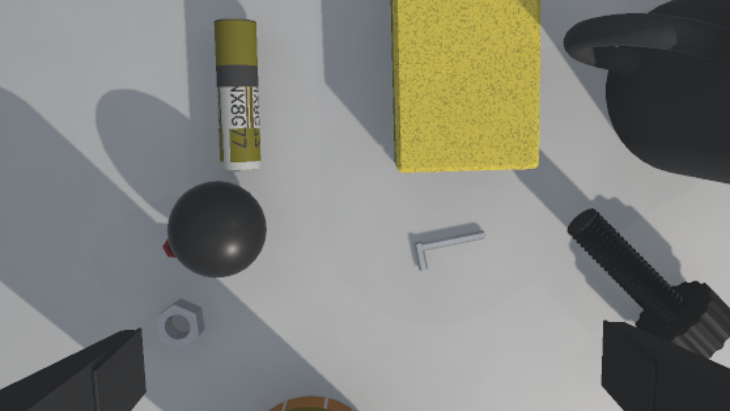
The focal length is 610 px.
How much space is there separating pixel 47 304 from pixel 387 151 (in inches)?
7.22

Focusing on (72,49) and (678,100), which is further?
(72,49)

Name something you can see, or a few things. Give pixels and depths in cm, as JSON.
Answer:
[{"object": "bolt", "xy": [667, 309], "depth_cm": 26.7}, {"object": "hex key", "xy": [441, 244], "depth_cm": 28.7}, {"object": "ball", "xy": [216, 229], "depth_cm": 24.9}, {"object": "battery", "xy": [237, 94], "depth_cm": 26.4}, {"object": "nut", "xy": [178, 335], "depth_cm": 29.4}, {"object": "mug", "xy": [691, 93], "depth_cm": 20.3}]

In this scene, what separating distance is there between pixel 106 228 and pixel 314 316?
0.109 metres

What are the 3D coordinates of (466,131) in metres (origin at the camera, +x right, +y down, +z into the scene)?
(0.042, -0.030, 0.252)

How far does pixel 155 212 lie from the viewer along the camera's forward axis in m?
0.291

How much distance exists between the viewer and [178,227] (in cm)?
25.2

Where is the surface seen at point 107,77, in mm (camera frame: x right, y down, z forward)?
(-120, -59, 282)

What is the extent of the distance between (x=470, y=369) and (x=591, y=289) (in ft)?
0.229

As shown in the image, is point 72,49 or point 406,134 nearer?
point 406,134

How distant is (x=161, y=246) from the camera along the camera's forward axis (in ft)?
0.963

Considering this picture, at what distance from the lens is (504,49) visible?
24.7cm

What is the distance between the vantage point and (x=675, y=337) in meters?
0.258

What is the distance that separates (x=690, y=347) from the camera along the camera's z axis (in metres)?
0.258

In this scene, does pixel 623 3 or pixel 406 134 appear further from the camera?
pixel 623 3

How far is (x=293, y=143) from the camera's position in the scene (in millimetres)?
285

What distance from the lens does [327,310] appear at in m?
0.296

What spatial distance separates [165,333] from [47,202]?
8.5cm
